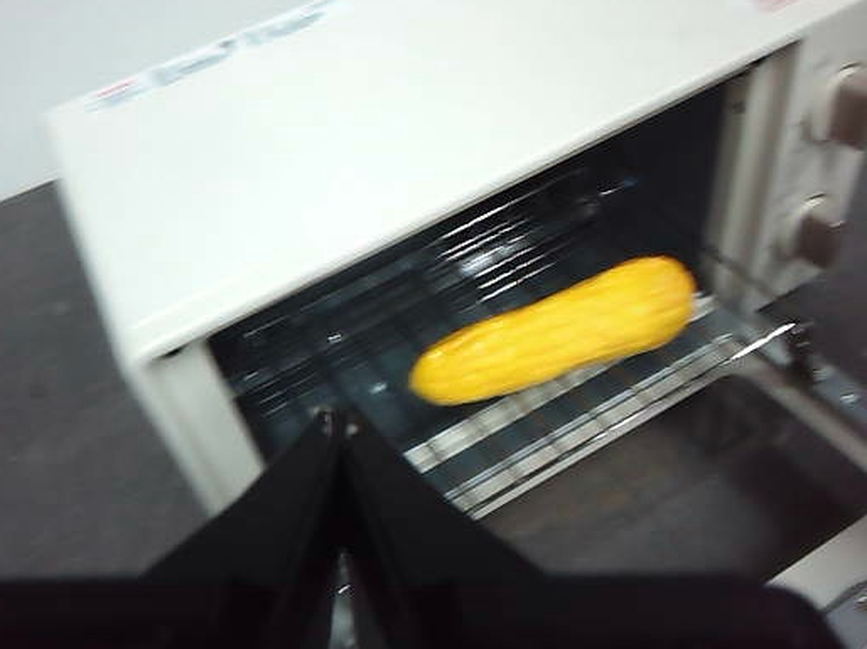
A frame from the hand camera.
Operator: How far must the end effector move forward until its tips are level with the corn?
Robot: 20.6 centimeters
Operator: How far ahead, along the approach direction, is the cream-white oven from the gripper fingers?
Robot: 24.7 centimeters
Operator: Report the horizontal and vertical correction that brings the gripper in line with the cream-white oven.
Robot: right: 5.4 centimeters; up: 3.7 centimeters
